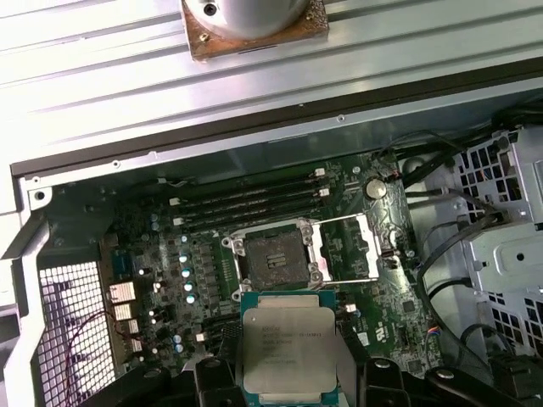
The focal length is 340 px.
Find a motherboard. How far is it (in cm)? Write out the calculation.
Position in the image: (323, 225)
Edges: (111, 303), (418, 261)
Span in the image = sqrt((418 - 111)**2 + (303 - 261)**2) = 310 px
Physical span ~ 30.2 cm
Distance from the camera = focal length * physical span / span in the image = 340 * 30.2 / 310 = 33.1 cm
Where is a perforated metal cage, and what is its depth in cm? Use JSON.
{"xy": [74, 349], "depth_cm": 25.3}
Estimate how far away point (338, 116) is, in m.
0.20
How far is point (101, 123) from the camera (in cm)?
37.0
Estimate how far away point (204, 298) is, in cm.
34.1
